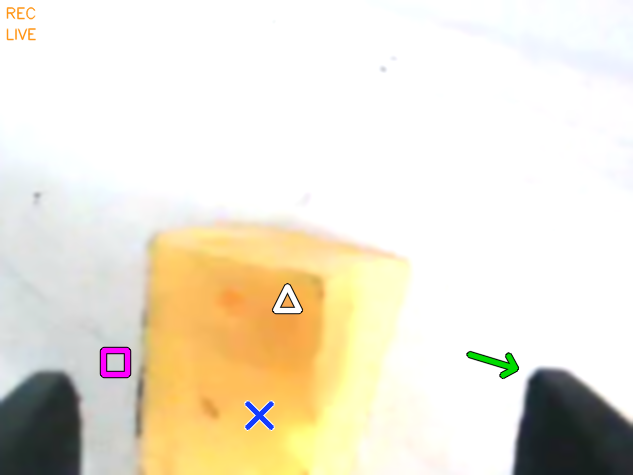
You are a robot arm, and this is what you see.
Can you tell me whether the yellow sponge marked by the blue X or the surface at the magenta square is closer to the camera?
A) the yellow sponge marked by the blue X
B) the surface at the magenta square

A)

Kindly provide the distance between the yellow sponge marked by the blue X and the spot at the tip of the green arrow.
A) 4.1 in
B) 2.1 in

B)

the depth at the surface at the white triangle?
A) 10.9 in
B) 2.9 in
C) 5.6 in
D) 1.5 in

C)

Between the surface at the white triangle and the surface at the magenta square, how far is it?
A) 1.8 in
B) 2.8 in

B)

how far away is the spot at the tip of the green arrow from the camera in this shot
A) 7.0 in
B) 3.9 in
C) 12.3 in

A)

